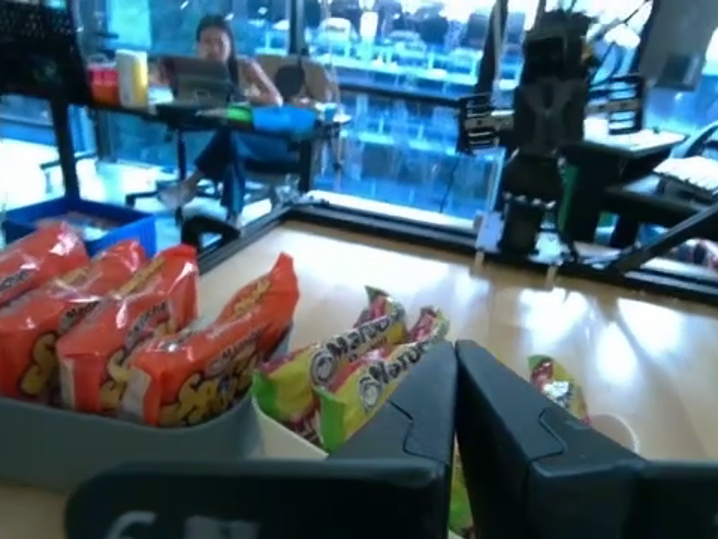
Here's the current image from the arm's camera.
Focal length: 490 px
> Of the spot at (223, 187) and the spot at (126, 324), which is a longer way from the camera?
The spot at (223, 187).
> Of the spot at (89, 104) and the spot at (210, 181), which is a longer way from the camera?
The spot at (210, 181).
> Of the spot at (476, 295) and the spot at (121, 134), which is a longer way from the camera?
The spot at (121, 134).
> Please tell me the depth of the spot at (26, 354) as seen from the camera. I need it in cm. A rough figure will do. Don't use digits.
Twenty-seven centimetres.
